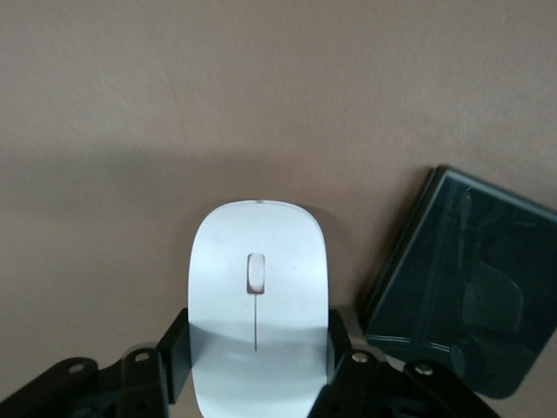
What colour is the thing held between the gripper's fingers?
It is white.

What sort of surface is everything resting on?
A plain brownish-beige surface

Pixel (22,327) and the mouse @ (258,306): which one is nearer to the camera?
the mouse @ (258,306)

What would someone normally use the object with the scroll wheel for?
It is a computer mouse, used to move the pointer and click on things on a screen.

